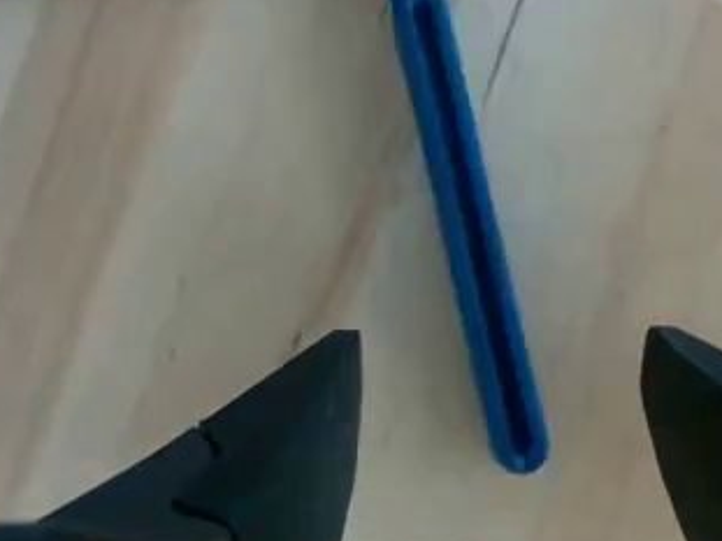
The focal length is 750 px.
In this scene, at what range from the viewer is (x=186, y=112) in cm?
14.3

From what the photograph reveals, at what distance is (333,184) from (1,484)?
3.08 inches

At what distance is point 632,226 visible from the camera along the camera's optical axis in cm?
13.7

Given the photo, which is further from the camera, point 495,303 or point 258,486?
point 495,303

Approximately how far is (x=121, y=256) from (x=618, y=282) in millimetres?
91

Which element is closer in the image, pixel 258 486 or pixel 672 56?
pixel 258 486

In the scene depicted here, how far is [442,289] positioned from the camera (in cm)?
13.8

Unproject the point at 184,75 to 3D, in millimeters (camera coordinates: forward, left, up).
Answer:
(143, 32, 36)

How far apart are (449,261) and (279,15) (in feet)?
0.185

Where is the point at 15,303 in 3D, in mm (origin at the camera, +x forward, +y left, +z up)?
(142, 61, -6)

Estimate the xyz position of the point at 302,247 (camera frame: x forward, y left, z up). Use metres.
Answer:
(0.140, 0.010, 0.004)

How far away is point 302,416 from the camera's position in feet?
0.260

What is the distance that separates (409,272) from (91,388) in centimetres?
6.0

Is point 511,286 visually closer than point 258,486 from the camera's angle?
No

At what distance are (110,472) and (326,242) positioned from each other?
0.055m

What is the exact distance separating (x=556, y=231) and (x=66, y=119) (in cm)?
9.2

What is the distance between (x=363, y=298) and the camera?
13.9 centimetres

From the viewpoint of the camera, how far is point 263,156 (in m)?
0.141

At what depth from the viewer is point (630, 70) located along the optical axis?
0.139 meters

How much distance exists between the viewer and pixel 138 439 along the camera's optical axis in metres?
0.140

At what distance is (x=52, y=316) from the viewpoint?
0.142 meters
